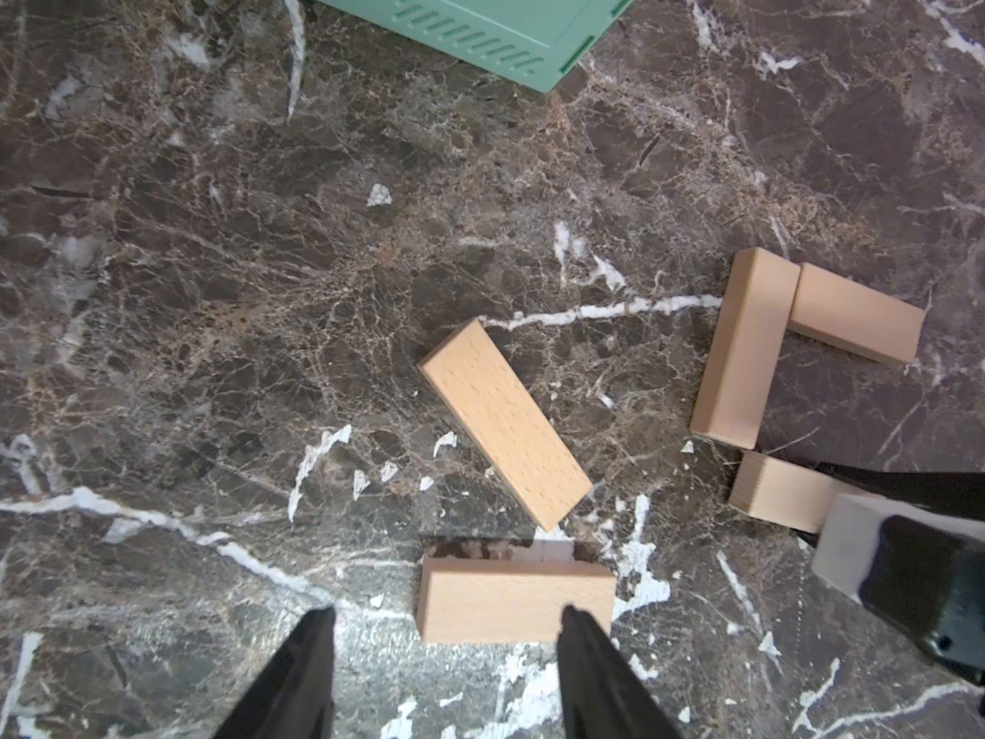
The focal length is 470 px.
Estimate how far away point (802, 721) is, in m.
0.272
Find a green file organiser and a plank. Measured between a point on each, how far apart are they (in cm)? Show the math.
Green file organiser: pixel (512, 10), depth ≈ 16.9 cm
Plank: pixel (470, 374), depth ≈ 19.6 cm
Difference in the image plane ≈ 12.3 cm
Depth difference = 19.6 − 16.9 = 2.7 cm
Total distance = √(difference in the image plane² + depth difference²) = √(12.3² + 2.7²) = 12.6 cm
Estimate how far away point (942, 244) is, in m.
0.281
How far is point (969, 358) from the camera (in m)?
0.292
